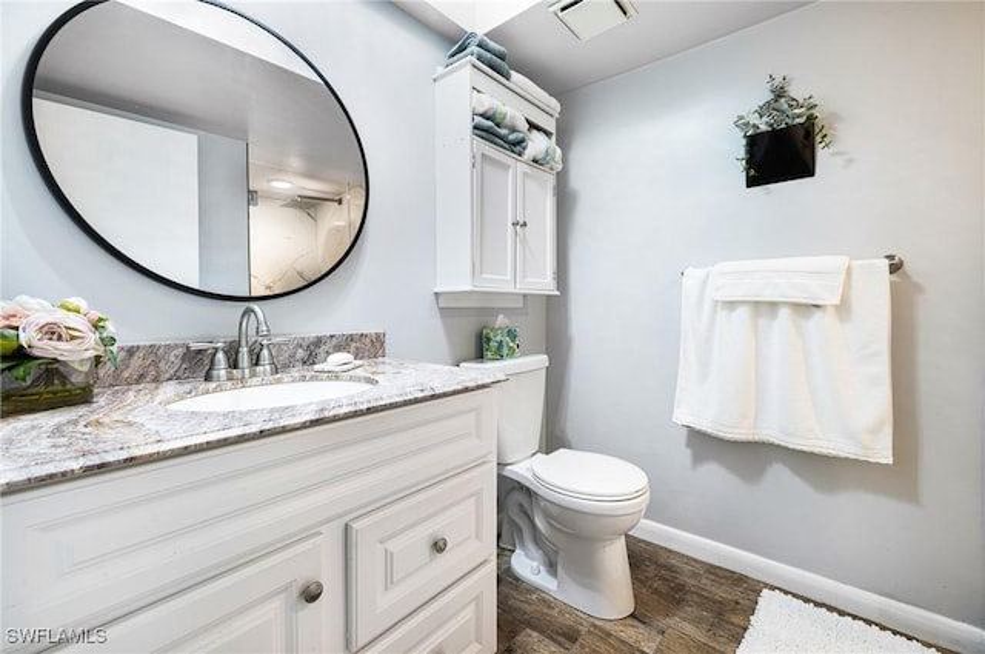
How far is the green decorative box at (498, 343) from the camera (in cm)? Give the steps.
Opposite edges: (481, 343), (519, 343)
Actual size ≈ 16.1 cm
Size in the image = 519 − 481 = 38 px
Focal length ≈ 410 px
Distance = focal length × actual size ÷ size in the image = 410 × 16.1 ÷ 38 = 173.7 cm
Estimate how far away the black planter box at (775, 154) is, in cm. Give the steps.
Opposite edges: (743, 160), (816, 148)
Actual size ≈ 27.2 cm
Size in the image = √((816 − 743)² + (160 − 148)²) = 74 px
Distance = focal length × actual size ÷ size in the image = 410 × 27.2 ÷ 74 = 150.7 cm
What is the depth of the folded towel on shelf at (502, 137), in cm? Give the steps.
Opposite edges: (472, 125), (525, 146)
Actual size ≈ 22.3 cm
Size in the image = √((525 − 472)² + (146 − 125)²) = 57 px
Distance = focal length × actual size ÷ size in the image = 410 × 22.3 ÷ 57 = 160.4 cm
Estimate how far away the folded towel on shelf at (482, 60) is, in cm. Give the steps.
Opposite edges: (448, 60), (511, 74)
Actual size ≈ 24.4 cm
Size in the image = √((511 − 448)² + (74 − 60)²) = 65 px
Distance = focal length × actual size ÷ size in the image = 410 × 24.4 ÷ 65 = 153.9 cm
